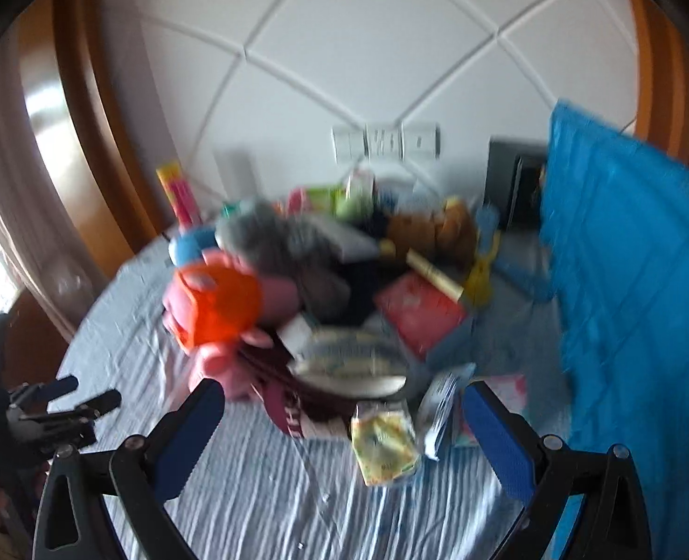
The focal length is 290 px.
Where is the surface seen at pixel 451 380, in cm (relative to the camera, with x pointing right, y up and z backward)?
(11.1, -10.2, -26.7)

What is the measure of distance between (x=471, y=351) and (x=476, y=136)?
53.2 cm

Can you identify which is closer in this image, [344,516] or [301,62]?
[344,516]

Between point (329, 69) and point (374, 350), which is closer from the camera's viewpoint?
point (374, 350)

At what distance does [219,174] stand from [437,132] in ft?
2.01

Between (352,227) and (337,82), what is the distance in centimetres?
40.6

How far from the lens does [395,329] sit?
351 millimetres

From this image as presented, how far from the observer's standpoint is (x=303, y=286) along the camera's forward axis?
356 mm

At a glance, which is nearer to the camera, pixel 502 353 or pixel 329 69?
pixel 502 353

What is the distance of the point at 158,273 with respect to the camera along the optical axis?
0.61 m

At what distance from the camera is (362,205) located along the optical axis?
43.7 centimetres

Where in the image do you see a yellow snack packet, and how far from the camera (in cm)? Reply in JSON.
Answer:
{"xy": [383, 443], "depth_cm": 23.8}

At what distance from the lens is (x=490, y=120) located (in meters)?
0.56

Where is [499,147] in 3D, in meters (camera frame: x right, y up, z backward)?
(0.315, 0.277, -0.481)

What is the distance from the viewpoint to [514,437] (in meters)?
0.07

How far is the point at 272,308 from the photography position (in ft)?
1.11

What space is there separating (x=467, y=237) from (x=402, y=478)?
0.36 m

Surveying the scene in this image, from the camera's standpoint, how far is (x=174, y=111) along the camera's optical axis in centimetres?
60.9
